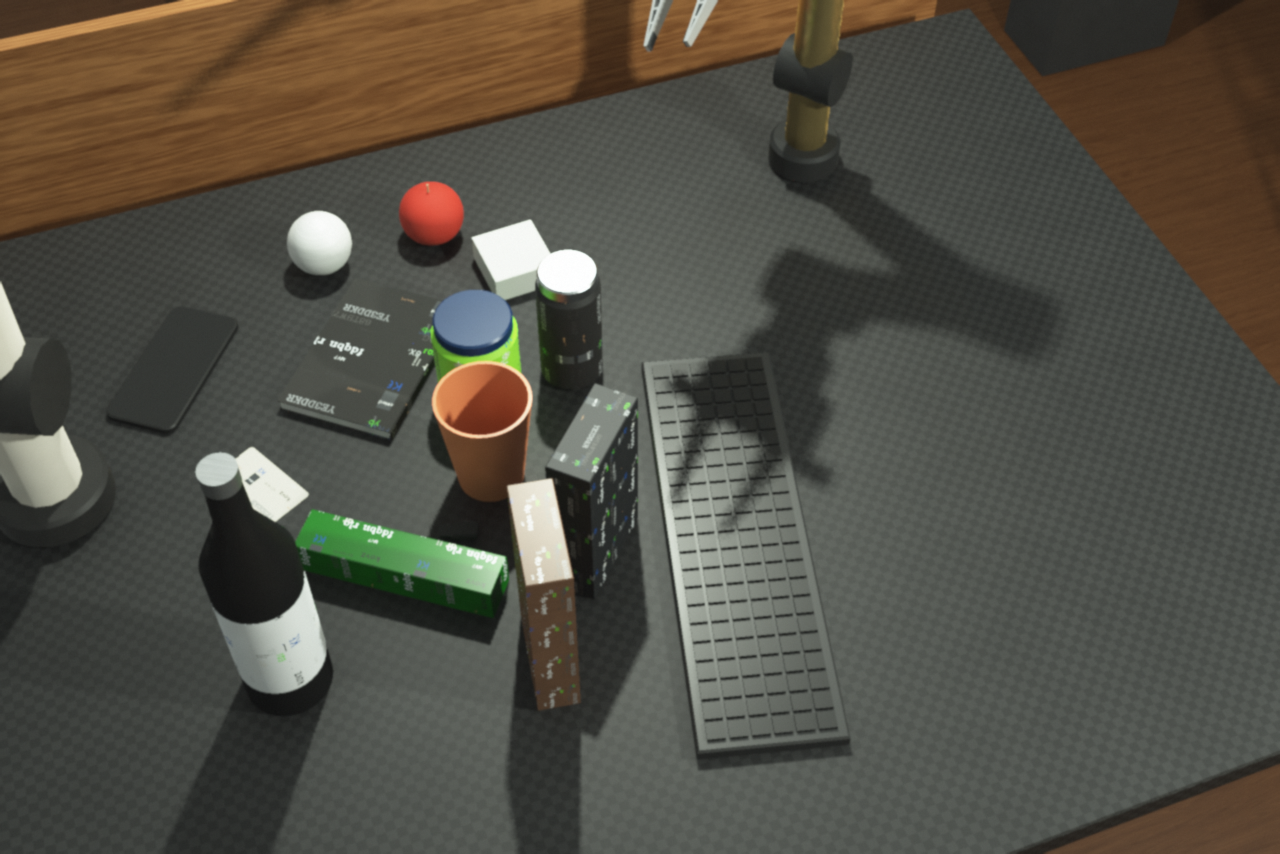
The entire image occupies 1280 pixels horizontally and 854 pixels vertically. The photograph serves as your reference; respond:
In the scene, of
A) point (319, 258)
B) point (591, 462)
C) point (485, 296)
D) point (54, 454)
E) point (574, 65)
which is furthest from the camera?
point (574, 65)

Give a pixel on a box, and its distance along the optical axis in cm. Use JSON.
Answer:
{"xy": [510, 258], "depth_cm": 163.4}

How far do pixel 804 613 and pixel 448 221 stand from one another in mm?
582

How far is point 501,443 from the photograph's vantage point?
1.395 m

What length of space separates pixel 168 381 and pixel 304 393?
14.1 cm

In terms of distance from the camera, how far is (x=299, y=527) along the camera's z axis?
1.458 metres

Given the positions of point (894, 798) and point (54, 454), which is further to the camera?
point (54, 454)

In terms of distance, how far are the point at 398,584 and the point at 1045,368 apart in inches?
26.92

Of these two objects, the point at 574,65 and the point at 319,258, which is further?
the point at 574,65

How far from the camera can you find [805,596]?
1.396 m

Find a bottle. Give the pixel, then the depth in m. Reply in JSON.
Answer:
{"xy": [261, 597], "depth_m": 1.194}

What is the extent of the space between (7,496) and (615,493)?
1.858 feet

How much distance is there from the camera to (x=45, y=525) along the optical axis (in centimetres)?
141.8

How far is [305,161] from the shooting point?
187.6cm

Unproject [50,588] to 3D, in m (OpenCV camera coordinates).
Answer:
(-0.535, 0.146, 1.416)

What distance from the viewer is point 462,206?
1.674 meters

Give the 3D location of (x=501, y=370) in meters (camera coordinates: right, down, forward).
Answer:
(-0.127, -0.052, 1.435)

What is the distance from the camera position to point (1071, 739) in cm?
132.4

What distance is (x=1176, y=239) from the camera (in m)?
2.839
